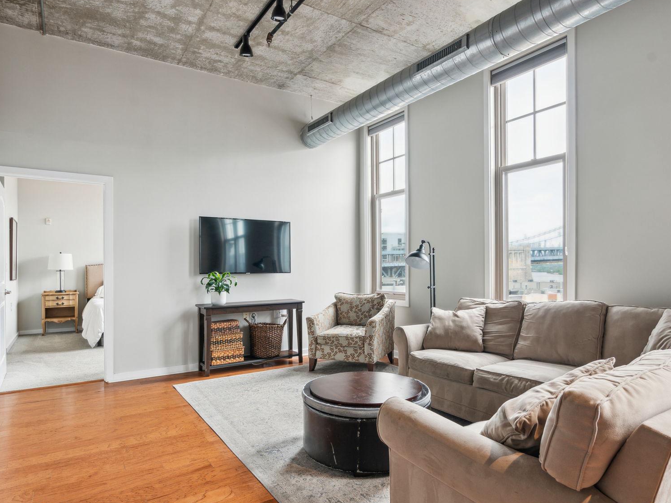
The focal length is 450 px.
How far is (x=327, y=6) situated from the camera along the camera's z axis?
376 cm

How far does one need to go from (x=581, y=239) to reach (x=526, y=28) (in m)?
1.68

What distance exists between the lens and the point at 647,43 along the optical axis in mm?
3201

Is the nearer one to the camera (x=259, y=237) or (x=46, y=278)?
(x=259, y=237)

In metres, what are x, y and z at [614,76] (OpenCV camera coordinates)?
(2.14, -1.33, 3.39)

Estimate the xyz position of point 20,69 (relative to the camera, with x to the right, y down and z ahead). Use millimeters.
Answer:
(-2892, -1674, 4339)

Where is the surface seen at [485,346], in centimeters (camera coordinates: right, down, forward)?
(125, 80, 370)

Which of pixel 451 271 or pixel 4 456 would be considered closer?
pixel 4 456

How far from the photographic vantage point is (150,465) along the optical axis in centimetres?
271

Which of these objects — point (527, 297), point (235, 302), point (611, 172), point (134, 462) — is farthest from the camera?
point (235, 302)

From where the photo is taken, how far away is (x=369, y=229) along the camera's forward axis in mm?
6175

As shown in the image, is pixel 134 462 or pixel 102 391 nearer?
pixel 134 462

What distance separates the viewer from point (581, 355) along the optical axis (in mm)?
3062

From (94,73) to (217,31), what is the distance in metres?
1.40

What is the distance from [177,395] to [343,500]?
2.41 meters

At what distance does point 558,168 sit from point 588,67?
0.81 meters

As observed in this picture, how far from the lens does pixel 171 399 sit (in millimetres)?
4031

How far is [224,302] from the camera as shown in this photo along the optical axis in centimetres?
511

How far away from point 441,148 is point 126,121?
131 inches

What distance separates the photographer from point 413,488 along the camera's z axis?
162 cm

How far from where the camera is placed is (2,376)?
455cm

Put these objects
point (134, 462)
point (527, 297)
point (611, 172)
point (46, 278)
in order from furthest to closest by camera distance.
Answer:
point (46, 278) > point (527, 297) > point (611, 172) > point (134, 462)

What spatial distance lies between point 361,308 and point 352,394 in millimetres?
2646
